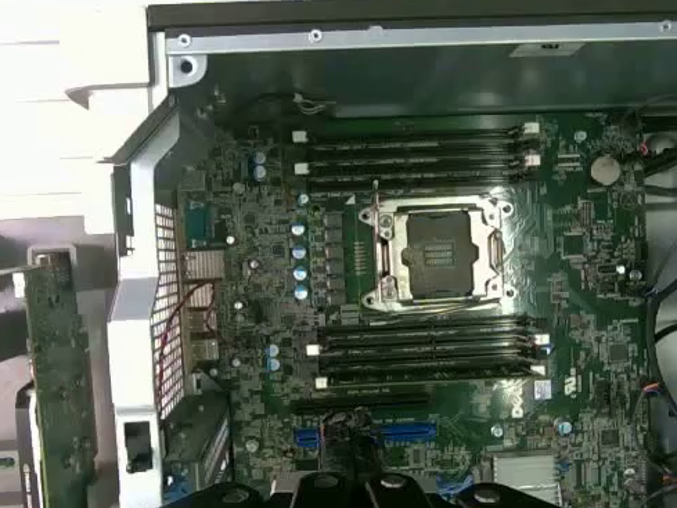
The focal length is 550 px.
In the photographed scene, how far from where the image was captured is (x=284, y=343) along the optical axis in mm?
356

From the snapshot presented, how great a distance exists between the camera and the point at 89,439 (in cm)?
33.9

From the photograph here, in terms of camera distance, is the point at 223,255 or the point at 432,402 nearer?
the point at 223,255

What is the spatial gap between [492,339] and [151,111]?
25.8 centimetres

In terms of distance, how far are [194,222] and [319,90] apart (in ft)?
0.38

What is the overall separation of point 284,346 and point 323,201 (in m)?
0.10

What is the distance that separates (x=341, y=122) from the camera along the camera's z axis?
1.176ft

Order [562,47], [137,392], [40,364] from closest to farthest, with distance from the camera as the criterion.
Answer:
[137,392], [562,47], [40,364]

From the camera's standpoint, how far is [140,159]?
0.22 metres

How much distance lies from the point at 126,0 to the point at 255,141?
13.5 centimetres

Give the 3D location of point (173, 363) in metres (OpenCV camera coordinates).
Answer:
(-0.092, 0.061, 0.300)

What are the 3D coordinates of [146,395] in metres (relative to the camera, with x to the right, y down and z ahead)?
(-0.074, 0.054, 0.205)

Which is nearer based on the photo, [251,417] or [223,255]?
[223,255]

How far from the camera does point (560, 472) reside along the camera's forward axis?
0.37 metres

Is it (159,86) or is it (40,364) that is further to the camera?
(40,364)

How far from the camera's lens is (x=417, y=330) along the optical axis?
0.36 meters

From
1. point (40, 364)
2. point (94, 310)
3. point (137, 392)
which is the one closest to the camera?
point (137, 392)

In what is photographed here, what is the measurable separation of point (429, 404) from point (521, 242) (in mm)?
124

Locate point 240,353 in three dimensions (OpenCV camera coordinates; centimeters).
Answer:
(-6.5, 6.6, 35.5)

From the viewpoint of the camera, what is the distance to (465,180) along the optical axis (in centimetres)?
36.4

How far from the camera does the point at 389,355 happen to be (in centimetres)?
35.9

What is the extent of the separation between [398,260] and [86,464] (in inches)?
9.34

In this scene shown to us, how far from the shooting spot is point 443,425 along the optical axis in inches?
14.33
